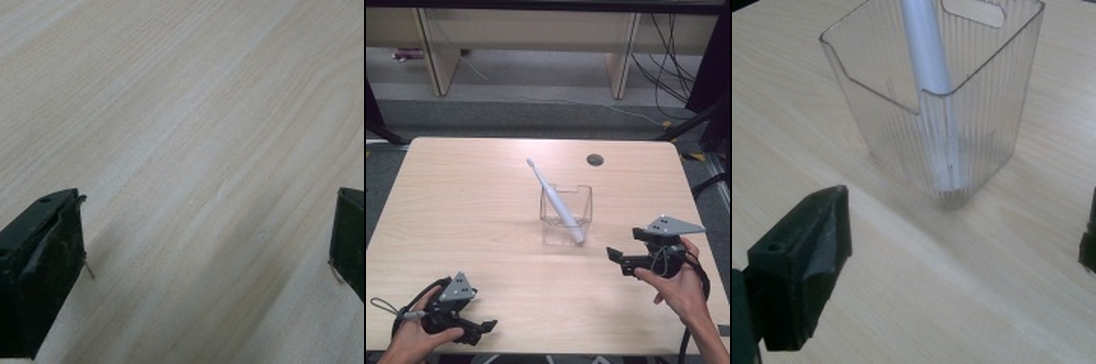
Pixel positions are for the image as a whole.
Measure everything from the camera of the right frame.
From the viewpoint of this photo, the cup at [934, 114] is 0.166 m away.
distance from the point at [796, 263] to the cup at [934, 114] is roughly 0.115 m
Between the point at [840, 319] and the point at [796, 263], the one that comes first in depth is the point at [796, 263].
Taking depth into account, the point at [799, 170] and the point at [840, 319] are 0.135 m apart.
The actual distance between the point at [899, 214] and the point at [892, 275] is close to 0.047 m.
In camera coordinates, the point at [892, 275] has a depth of 0.218 m.
